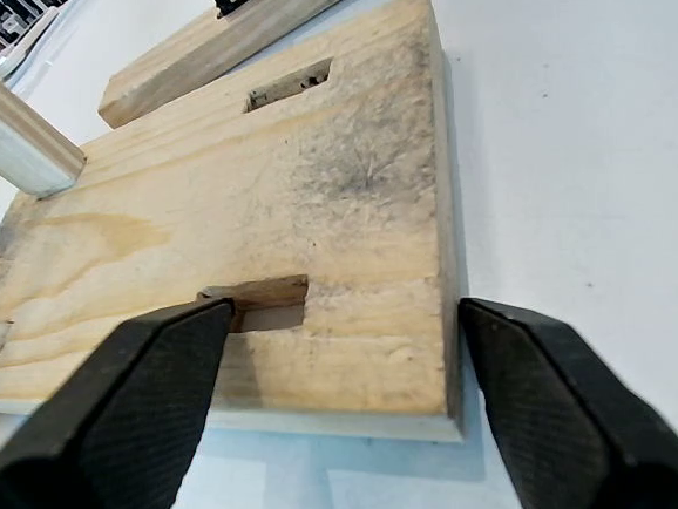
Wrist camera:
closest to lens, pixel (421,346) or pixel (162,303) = pixel (421,346)
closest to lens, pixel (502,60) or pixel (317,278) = pixel (317,278)
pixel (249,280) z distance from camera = 102mm
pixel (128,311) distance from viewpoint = 118mm
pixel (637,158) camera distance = 99mm
